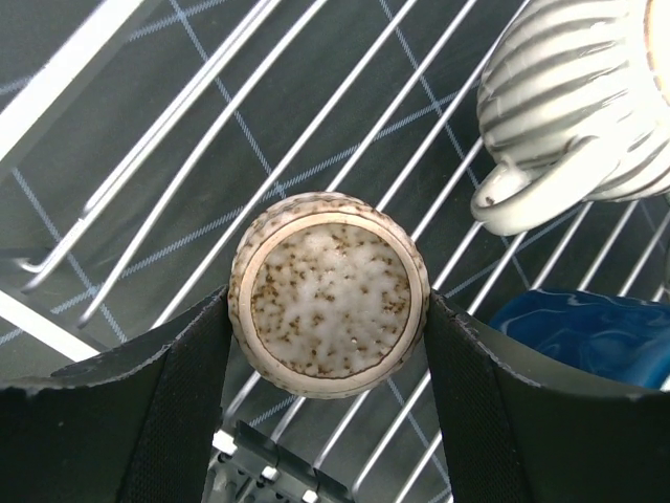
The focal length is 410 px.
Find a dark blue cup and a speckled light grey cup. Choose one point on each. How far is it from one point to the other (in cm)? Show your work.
Dark blue cup: pixel (612, 337), depth ≈ 14.6 cm
Speckled light grey cup: pixel (329, 292), depth ≈ 12.9 cm
Offset in the image plane ≈ 10.4 cm
Depth offset = 14.6 - 12.9 = 1.7 cm
Straight-line distance = √(offset in the image plane² + depth offset²) = √(10.4² + 1.7²) = 10.5 cm
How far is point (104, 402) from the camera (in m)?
0.065
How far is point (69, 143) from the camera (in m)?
0.199
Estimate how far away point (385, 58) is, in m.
0.237
